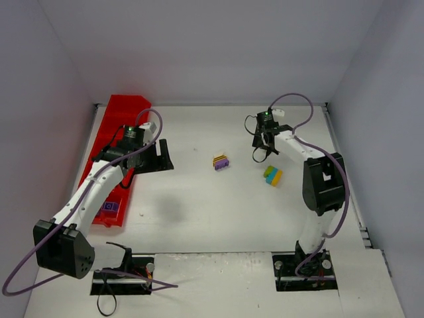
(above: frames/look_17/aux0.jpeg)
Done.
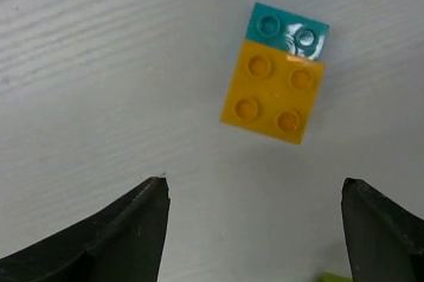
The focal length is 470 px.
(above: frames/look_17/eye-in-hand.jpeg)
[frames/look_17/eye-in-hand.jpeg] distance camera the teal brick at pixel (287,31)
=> 18.1 cm
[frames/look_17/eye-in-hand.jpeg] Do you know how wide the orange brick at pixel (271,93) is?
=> 3.1 cm
